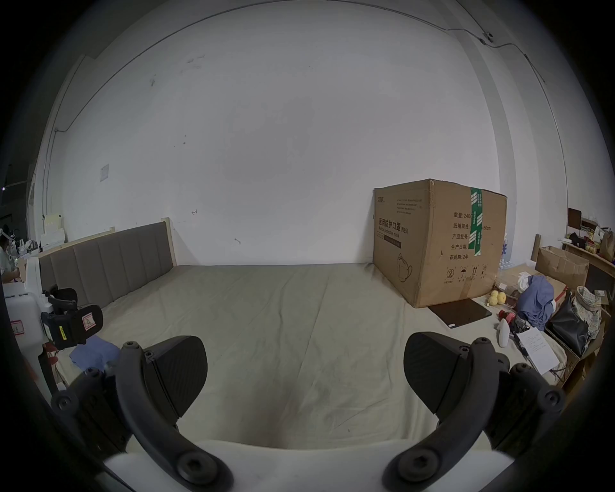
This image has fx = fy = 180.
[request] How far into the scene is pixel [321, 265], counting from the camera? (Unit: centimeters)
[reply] 117.9 centimeters.
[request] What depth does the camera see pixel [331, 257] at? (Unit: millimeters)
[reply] 1219 millimeters.
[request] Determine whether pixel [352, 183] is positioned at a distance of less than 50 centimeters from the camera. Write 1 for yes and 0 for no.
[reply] 0
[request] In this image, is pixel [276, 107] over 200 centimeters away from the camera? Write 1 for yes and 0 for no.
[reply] 0
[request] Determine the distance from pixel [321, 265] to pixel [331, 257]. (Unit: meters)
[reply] 0.093 meters.
